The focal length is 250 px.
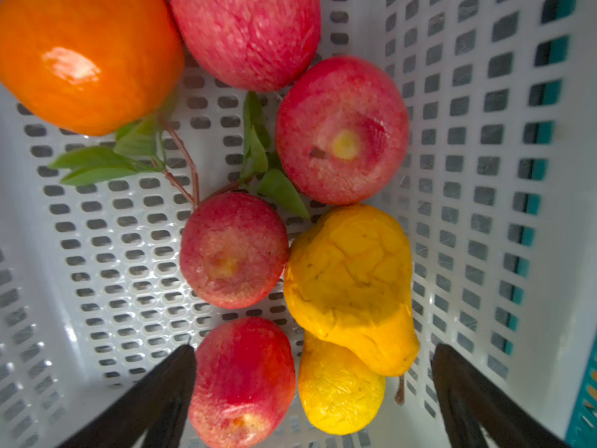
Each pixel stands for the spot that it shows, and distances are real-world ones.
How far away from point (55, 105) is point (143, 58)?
33 mm

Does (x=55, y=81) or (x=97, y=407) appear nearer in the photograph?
(x=55, y=81)

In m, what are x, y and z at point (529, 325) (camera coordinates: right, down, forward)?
(0.081, 0.033, 0.084)

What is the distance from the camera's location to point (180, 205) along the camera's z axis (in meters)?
0.149

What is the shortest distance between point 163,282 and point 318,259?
0.352 ft

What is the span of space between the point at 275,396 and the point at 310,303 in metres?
0.059

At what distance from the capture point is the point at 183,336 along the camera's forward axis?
173 mm

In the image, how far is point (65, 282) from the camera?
0.508 feet

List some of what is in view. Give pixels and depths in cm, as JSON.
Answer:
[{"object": "orange fruit", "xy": [79, 62], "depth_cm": 7.9}]

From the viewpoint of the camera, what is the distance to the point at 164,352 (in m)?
0.175

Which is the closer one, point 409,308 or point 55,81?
point 55,81

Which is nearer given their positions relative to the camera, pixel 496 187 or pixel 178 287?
pixel 496 187

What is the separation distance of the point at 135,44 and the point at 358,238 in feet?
0.332

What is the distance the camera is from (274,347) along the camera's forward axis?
0.475 feet

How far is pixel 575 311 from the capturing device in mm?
73

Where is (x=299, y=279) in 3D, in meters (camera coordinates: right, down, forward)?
(0.001, 0.023, 0.115)

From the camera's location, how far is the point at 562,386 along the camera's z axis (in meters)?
0.081

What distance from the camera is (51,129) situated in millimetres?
133
